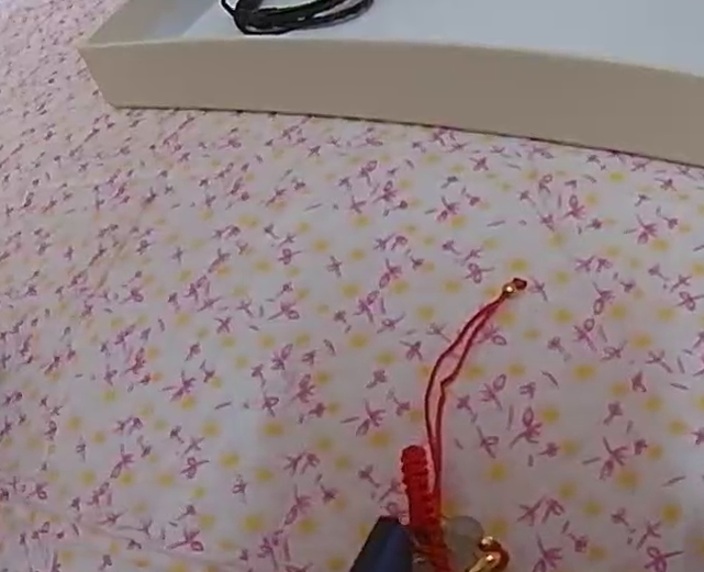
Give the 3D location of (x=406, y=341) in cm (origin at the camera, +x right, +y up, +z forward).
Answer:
(1.3, -1.4, 16.4)

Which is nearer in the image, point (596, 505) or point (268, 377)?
point (596, 505)

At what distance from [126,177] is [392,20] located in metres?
0.12

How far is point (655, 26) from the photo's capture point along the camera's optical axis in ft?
0.71

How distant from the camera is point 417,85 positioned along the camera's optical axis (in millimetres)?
198

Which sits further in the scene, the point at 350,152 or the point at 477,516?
the point at 350,152

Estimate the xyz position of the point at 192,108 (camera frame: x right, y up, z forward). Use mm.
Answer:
(-66, 69, 258)

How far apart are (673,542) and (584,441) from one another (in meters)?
0.03

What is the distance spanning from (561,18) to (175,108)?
0.15 m

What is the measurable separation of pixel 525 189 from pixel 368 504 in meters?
0.10

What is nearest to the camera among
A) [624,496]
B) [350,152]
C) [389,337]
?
[624,496]

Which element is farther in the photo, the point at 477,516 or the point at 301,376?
the point at 301,376

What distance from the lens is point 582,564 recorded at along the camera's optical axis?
0.391ft

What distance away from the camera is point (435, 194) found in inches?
7.55

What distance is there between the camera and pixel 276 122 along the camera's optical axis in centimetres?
23.7

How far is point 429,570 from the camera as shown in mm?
126

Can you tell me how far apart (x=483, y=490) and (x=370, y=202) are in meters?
0.09

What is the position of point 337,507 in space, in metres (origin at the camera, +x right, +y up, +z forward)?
(-0.005, -0.048, 0.143)

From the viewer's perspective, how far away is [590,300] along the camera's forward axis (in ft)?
0.51

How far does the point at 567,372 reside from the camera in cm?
14.6

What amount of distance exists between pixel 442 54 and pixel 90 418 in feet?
0.46

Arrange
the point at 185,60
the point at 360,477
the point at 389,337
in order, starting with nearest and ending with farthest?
the point at 360,477, the point at 389,337, the point at 185,60

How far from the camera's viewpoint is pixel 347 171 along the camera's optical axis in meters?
0.21
